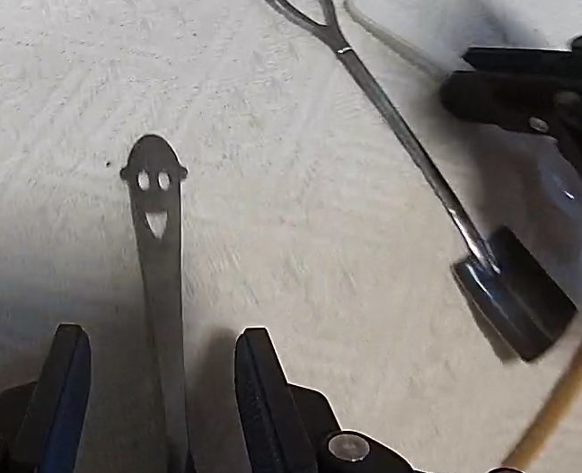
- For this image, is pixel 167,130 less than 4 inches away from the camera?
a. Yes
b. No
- b
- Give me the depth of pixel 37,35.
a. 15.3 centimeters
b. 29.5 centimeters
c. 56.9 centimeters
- a
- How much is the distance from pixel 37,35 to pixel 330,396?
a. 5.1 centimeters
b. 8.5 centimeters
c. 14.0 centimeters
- c
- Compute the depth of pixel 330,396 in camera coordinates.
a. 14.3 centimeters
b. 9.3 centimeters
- a
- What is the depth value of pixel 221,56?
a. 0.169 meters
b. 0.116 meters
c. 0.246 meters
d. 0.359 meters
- a
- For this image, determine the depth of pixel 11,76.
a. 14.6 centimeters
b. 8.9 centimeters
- a
